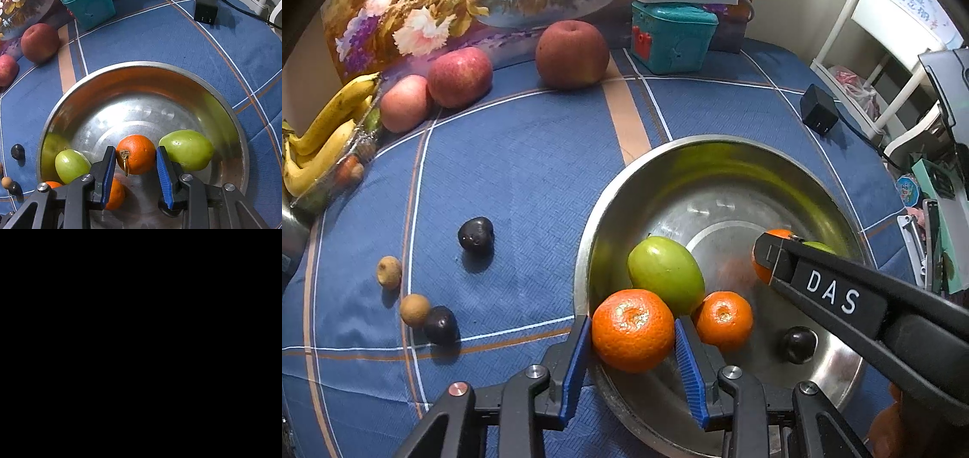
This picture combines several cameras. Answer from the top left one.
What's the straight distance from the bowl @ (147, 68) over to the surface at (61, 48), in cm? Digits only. 18.7
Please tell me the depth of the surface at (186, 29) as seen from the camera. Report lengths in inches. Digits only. 7.9
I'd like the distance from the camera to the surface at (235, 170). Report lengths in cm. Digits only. 11.9
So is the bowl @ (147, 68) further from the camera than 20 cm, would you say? Nope.
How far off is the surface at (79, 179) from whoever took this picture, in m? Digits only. 0.075
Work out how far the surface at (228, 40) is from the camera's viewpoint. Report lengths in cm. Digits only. 18.5
